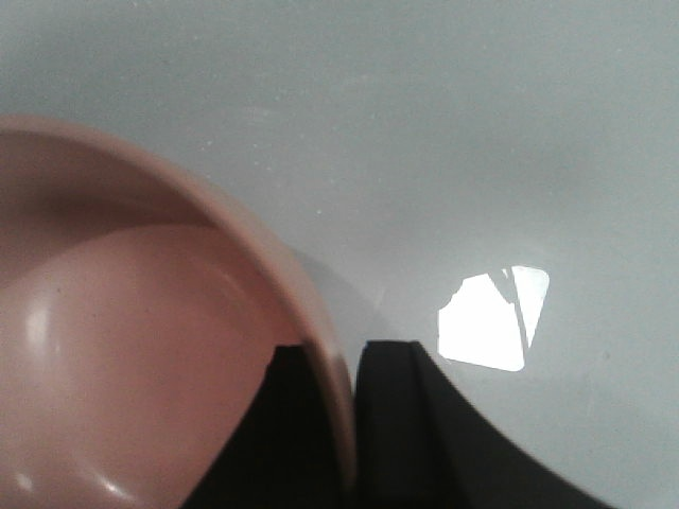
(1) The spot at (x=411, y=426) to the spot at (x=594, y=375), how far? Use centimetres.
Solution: about 11.1cm
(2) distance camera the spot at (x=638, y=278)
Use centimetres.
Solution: about 16.1cm
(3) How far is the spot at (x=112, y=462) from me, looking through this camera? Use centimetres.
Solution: about 15.3cm
